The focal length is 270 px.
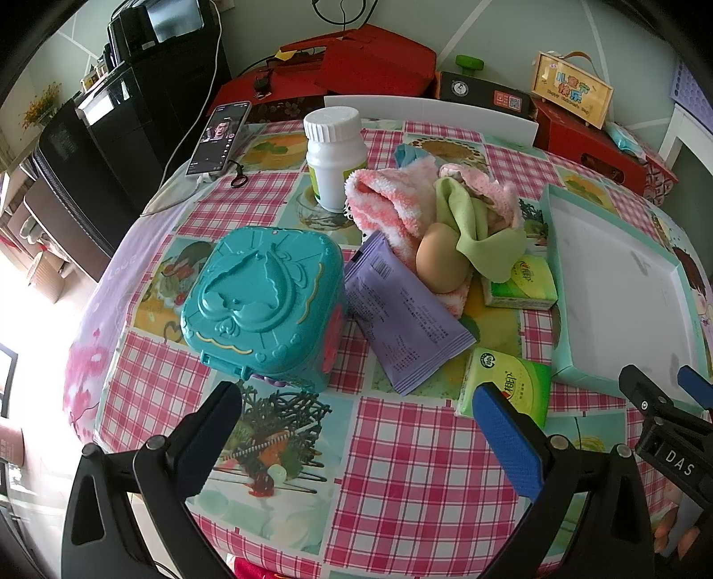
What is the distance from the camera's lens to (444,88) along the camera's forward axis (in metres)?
0.340

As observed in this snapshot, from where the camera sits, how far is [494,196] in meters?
0.169

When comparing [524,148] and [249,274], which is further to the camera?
[524,148]

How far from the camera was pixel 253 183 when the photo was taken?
0.311m

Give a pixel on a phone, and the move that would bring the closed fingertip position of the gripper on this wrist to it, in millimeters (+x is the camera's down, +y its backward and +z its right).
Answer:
(221, 137), offset (-304, -206, -213)

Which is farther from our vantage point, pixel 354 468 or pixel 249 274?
pixel 354 468

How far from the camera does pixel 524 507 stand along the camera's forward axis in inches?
4.80

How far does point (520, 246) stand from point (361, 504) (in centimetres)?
21.6

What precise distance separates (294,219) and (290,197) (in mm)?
41

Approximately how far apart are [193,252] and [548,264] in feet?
1.178

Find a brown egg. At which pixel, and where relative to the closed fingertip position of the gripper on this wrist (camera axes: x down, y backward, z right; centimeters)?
(438,258), offset (-6.8, -5.0, 5.8)

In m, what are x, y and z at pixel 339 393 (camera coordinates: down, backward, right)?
(0.060, -0.184, -0.011)

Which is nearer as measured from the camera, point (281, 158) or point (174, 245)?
point (174, 245)

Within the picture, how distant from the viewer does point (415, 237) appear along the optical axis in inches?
7.31

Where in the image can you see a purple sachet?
(400, 311)

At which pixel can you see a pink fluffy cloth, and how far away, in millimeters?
[383, 201], 179 millimeters

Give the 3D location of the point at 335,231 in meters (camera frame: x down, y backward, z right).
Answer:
(-0.073, -0.257, -0.019)

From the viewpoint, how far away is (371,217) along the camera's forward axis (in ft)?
0.621

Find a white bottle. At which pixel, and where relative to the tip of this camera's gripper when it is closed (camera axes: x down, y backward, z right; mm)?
(334, 156), offset (-165, -80, -17)

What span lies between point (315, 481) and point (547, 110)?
74.6cm

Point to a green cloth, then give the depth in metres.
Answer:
(472, 231), 0.159 metres

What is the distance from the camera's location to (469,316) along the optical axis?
200 mm

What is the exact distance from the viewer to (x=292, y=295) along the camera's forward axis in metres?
0.121
